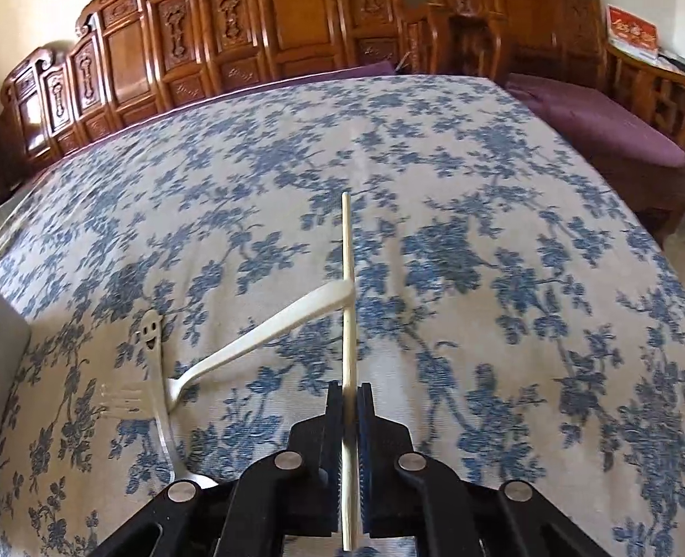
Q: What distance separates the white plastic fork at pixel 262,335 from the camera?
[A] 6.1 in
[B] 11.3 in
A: A
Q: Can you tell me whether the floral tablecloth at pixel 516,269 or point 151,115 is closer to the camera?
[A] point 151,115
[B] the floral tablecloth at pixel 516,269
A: B
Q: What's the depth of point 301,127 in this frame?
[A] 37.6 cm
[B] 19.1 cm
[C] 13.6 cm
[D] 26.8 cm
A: A
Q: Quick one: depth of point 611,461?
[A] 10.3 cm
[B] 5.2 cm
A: A
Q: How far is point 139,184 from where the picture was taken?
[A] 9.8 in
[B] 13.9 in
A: B
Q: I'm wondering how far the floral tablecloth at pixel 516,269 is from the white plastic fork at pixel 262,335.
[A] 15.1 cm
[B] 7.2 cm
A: A
